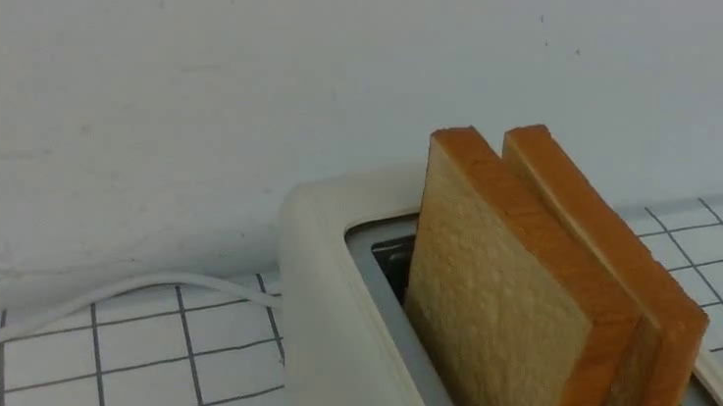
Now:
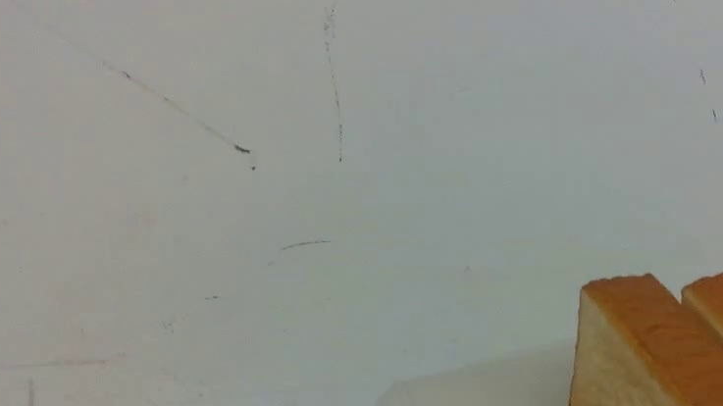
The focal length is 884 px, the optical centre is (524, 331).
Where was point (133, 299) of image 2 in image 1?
[57, 105]
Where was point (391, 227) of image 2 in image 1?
[273, 55]
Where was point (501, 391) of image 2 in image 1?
[373, 193]
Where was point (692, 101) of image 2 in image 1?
out of view
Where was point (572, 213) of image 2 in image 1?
[419, 52]
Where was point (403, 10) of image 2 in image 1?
out of view
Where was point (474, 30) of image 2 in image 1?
out of view
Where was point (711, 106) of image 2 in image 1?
out of view
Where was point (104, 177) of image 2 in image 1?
[34, 3]
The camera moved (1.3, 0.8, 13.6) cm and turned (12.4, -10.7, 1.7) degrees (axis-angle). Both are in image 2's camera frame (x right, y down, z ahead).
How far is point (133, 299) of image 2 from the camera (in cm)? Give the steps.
In image 1: (57, 105)
Lens distortion: small
Without the rotation = (57, 105) rotated by (-12.4, 10.7, -1.7) degrees = (258, 321)
Parallax in x = 258 - 133 = 125 px
Pixels from centre = 258 - 524 = -266 px
Depth = (focal length * move right - pixels from centre * move ahead) / parallax = (884 * 1.3 - (-266) * 13.6) / 125 = (1149.2 - (-3617.6)) / 125 = 4766.8 / 125 = 38.1 cm
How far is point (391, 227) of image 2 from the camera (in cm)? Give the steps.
In image 1: (273, 55)
Lens distortion: small
Without the rotation = (273, 55) rotated by (-12.4, 10.7, -1.7) degrees = (447, 265)
Parallax in x = 447 - 391 = 56 px
Pixels from centre = 447 - 524 = -77 px
Depth = (focal length * move right - pixels from centre * move ahead) / parallax = (884 * 1.3 - (-77) * 13.6) / 56 = (1149.2 - (-1047.2)) / 56 = 2196.4 / 56 = 39.2 cm
